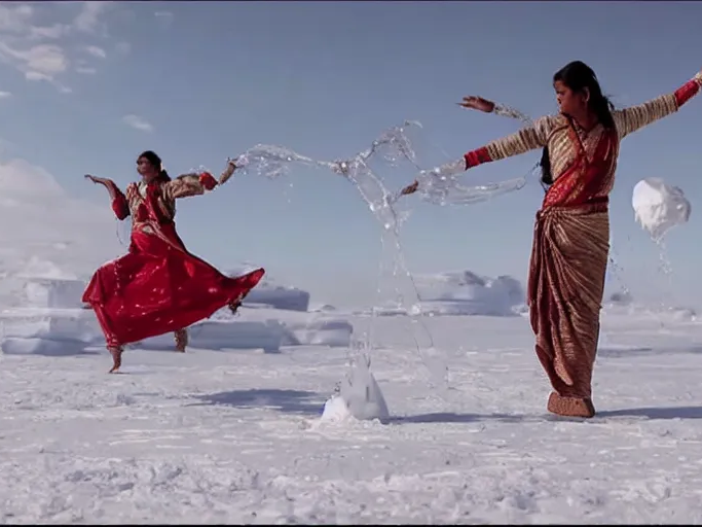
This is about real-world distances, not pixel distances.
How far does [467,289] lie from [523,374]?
14.2 metres

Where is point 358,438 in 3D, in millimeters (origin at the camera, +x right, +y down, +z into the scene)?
(34, 822, 3287)

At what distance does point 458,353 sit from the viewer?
9.76 metres

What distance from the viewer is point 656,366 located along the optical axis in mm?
7845

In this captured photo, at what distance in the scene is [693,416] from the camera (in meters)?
4.16

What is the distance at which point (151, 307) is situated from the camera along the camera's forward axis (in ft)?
18.3

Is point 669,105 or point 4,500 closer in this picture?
point 4,500

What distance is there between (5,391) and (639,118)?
4923mm

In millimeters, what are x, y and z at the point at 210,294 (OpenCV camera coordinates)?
(-1123, 250, 5587)

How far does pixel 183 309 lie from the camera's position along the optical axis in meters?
5.59

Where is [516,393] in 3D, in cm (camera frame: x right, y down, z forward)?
(122, 96, 518)

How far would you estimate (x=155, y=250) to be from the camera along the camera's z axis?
5708mm

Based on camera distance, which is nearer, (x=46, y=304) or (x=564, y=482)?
(x=564, y=482)

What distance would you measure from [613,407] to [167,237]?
3611 millimetres

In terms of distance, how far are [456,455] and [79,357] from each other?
7427 mm

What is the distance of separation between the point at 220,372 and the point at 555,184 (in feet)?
13.5

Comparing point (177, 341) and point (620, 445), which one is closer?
point (620, 445)

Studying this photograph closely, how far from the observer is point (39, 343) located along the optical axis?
33.0 feet

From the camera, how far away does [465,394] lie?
16.7 feet

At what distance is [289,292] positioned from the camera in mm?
16642

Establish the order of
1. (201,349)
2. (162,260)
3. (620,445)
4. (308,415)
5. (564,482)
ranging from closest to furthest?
(564,482) → (620,445) → (308,415) → (162,260) → (201,349)

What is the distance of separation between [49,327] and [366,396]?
337 inches

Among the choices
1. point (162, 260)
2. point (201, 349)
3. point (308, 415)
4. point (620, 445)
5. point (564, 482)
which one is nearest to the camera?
point (564, 482)
